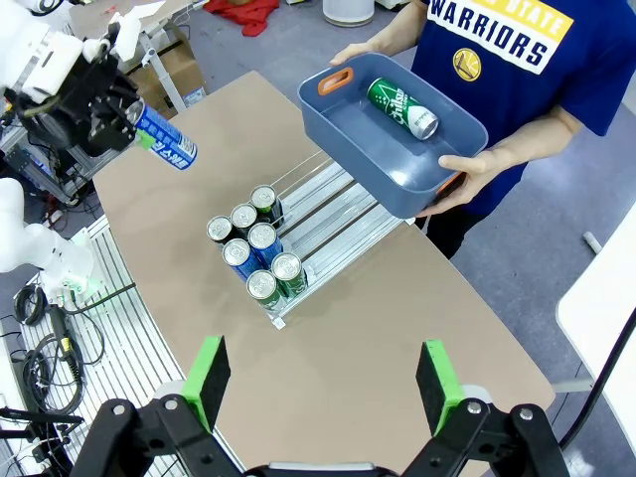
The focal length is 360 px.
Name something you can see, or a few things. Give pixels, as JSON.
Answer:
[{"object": "bin", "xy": [389, 169]}]

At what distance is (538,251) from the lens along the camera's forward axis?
65.27 inches

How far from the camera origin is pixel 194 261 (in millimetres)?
781

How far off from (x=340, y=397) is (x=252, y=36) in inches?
102.23

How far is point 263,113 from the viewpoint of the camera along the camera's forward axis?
0.930m

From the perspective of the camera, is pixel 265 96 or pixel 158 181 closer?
pixel 158 181

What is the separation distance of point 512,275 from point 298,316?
137.1cm

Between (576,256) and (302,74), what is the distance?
6.588 ft

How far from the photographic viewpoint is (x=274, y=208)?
27.56 inches

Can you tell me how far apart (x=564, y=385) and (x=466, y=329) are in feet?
1.931

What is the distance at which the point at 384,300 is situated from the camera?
0.718 metres

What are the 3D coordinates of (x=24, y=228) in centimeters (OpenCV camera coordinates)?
(-72.6, -4.6, 67.3)

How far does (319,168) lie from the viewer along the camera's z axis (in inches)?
33.32

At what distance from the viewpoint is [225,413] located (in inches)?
25.74

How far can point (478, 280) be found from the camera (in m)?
1.639

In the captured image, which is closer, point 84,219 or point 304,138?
point 304,138

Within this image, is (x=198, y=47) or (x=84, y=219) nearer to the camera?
(x=84, y=219)

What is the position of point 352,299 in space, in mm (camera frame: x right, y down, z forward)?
(71, 108, 722)
